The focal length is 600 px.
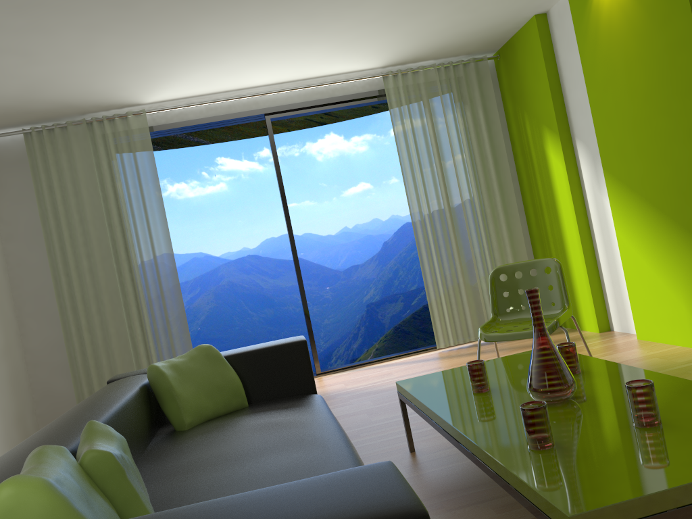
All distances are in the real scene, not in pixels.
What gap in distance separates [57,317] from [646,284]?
466 cm

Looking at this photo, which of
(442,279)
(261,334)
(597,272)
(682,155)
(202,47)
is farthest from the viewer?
(261,334)

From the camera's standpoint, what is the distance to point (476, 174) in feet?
18.3

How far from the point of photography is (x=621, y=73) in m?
3.95

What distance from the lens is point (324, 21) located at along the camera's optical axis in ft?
13.7

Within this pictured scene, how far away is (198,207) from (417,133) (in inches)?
265

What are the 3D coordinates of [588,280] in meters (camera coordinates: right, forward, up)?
(1.96, 4.86, -0.17)

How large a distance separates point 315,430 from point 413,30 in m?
3.48

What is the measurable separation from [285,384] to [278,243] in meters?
8.62

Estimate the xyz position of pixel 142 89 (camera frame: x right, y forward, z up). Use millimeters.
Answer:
(-1618, 4774, 1354)

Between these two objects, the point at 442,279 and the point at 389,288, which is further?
the point at 389,288

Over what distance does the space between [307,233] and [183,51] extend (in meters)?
7.54

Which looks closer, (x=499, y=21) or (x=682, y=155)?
(x=682, y=155)

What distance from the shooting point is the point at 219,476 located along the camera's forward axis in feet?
6.33

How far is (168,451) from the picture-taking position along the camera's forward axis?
2.33 m

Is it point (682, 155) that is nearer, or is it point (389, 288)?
point (682, 155)

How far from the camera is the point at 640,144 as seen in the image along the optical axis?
3905mm

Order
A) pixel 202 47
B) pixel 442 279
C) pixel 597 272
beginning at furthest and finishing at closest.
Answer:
pixel 442 279
pixel 597 272
pixel 202 47

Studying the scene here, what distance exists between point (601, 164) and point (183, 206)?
830 centimetres

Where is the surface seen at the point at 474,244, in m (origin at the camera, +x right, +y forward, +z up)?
(1.18, 5.55, 0.13)

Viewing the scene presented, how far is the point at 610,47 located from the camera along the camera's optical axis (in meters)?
4.01

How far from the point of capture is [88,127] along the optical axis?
5.12m

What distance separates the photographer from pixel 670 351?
3824 mm
